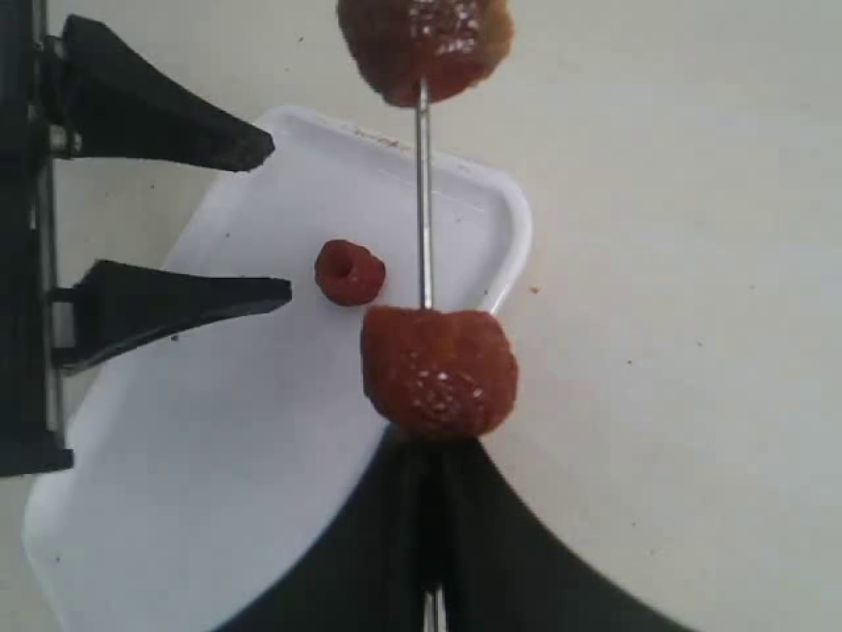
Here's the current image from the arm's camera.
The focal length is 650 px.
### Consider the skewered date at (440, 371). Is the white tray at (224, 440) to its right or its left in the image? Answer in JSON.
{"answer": "left"}

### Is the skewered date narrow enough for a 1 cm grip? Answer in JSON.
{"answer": false}

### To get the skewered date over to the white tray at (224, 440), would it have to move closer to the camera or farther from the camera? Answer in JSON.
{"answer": "farther"}

